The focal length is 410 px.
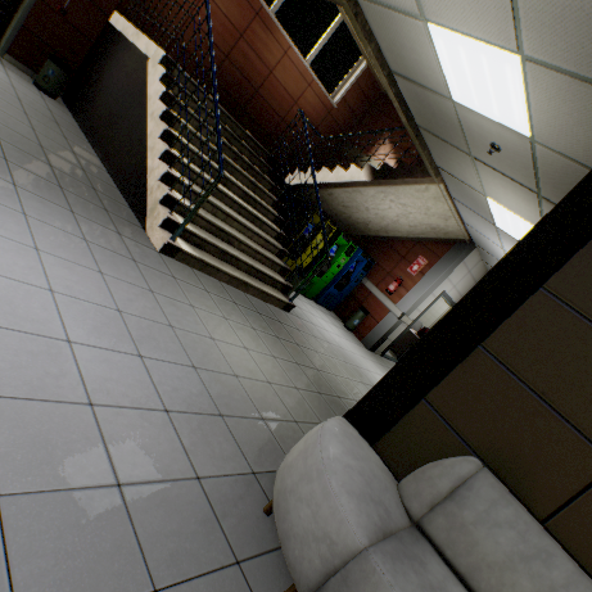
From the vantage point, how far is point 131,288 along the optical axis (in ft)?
11.8

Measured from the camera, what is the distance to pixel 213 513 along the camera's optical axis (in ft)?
6.96

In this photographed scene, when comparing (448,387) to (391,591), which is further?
(448,387)

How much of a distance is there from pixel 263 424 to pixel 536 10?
10.9 ft

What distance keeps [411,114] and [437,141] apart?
0.50m

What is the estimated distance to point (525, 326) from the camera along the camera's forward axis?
2488 mm

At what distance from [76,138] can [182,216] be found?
7.80ft

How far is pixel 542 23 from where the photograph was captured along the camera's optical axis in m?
2.67

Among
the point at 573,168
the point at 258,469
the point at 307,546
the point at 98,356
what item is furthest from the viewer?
the point at 573,168

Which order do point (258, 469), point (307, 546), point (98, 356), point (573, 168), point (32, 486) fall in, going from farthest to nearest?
point (573, 168) > point (258, 469) > point (98, 356) > point (307, 546) > point (32, 486)

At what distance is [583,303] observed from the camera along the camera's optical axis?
7.74 feet

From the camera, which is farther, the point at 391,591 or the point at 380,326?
the point at 380,326

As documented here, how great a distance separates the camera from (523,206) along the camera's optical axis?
17.1 ft

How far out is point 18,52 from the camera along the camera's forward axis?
7.14 m

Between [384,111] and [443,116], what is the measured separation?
7.11m

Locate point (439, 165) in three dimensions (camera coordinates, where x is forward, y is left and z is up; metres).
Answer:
(6.44, -2.21, 1.97)

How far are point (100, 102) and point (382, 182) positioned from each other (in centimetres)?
490

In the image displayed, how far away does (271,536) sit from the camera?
228cm

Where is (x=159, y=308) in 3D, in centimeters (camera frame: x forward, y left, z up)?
(367, 120, -13)

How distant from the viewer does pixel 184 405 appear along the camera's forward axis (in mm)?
2738

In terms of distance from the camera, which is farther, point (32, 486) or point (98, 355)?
point (98, 355)

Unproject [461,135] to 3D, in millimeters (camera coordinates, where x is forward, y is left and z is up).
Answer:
(4946, -1946, 1851)

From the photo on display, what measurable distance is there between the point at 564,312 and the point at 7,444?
291 cm
